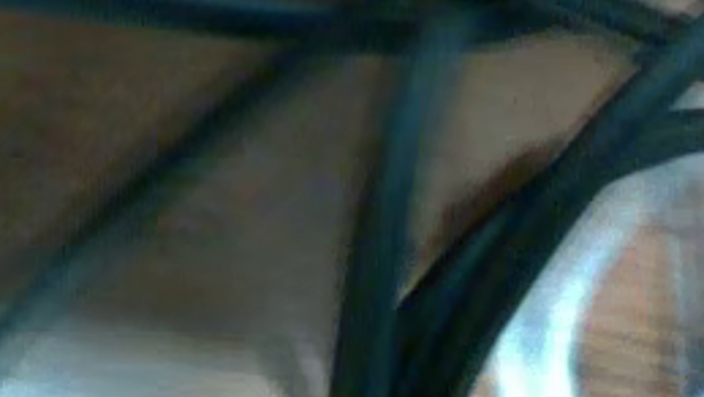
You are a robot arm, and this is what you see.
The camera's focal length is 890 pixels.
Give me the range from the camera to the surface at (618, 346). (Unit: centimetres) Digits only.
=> 14.0
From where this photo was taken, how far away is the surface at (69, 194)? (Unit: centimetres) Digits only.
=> 9.2
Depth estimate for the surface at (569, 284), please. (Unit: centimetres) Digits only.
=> 13.1
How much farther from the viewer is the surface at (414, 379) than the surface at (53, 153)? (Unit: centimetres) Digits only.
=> 3.2
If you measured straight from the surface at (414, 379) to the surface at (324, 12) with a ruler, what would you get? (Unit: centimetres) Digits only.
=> 5.3
